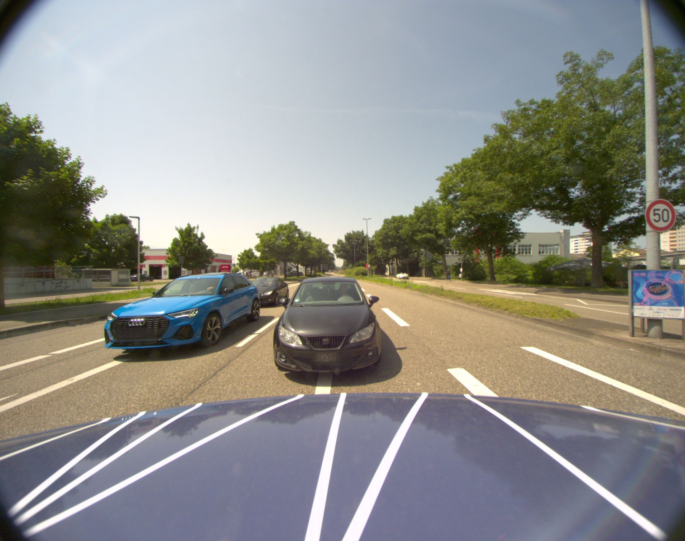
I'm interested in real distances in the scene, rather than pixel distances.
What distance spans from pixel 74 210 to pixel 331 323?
14.2m

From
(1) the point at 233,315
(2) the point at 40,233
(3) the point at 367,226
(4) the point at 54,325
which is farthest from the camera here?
(3) the point at 367,226

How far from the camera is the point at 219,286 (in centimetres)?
610

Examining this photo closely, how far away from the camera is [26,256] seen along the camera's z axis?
9.47 m

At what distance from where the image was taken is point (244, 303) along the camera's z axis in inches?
279

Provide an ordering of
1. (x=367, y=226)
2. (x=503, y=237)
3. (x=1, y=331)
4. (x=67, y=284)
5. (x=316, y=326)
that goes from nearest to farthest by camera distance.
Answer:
(x=316, y=326)
(x=1, y=331)
(x=67, y=284)
(x=503, y=237)
(x=367, y=226)

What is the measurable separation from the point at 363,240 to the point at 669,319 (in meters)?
72.1

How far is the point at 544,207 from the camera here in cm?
1860

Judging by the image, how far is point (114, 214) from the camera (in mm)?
32121

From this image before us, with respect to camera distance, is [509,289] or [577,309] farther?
[509,289]

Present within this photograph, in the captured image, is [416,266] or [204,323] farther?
[416,266]

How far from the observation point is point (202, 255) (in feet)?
118

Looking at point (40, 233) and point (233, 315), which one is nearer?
point (233, 315)

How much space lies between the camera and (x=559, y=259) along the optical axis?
4921cm

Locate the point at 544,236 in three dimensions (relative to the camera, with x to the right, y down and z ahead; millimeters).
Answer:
(58393, -10573, 70064)

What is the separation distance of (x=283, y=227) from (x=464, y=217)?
97.1 feet

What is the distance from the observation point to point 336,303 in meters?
5.37

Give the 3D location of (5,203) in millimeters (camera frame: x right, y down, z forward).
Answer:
(-12241, -2513, 8708)

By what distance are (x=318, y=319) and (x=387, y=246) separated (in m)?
59.6

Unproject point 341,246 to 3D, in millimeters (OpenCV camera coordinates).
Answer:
(-838, -8261, 74267)

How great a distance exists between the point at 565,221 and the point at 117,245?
46865mm

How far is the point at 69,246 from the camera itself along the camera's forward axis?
1081cm

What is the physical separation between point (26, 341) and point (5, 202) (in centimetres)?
585
